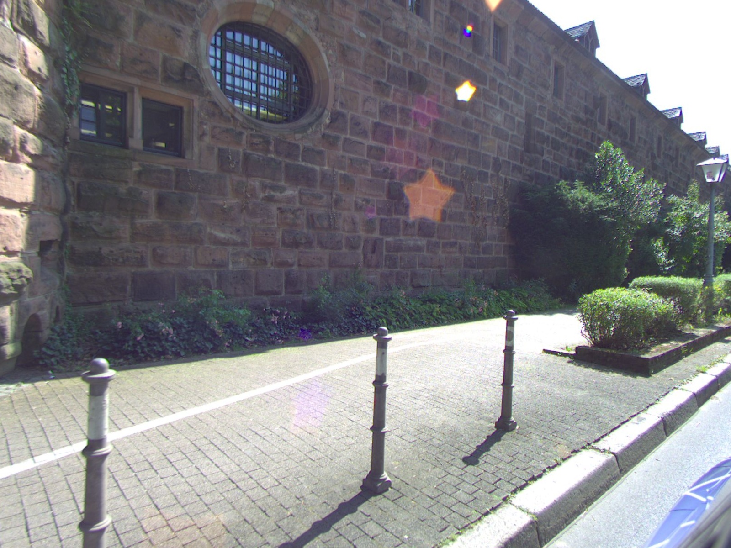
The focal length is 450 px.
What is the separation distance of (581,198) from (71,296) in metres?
13.9

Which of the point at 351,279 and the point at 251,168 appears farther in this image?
the point at 351,279

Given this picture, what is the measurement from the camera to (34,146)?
170 inches

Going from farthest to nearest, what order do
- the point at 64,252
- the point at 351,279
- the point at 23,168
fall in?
the point at 351,279 > the point at 64,252 > the point at 23,168

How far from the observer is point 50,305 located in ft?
16.2

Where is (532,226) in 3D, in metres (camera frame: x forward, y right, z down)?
(14.40, 5.13, -1.42)

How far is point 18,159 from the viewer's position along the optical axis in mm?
4175

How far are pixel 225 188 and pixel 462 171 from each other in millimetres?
7020

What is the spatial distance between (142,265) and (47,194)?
79.8 inches

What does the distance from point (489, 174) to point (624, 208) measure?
5528mm

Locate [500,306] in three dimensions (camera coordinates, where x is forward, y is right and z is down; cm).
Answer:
(1113, 323, 75)

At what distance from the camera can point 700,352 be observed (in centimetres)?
687

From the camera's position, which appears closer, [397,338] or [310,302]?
[397,338]

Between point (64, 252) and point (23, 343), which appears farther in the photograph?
point (64, 252)

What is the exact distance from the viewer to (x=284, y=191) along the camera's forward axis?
8.27m

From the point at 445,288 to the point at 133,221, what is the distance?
7.87 m

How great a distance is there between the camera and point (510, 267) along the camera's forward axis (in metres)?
14.3

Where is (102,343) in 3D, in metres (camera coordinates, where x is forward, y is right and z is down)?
(5.92, -3.56, 0.90)

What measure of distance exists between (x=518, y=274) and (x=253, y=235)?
31.6 ft

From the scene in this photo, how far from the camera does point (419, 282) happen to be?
11.1 metres

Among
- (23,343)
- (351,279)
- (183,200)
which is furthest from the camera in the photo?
(351,279)

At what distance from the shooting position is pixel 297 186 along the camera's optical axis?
8517mm

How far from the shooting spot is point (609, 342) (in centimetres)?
633
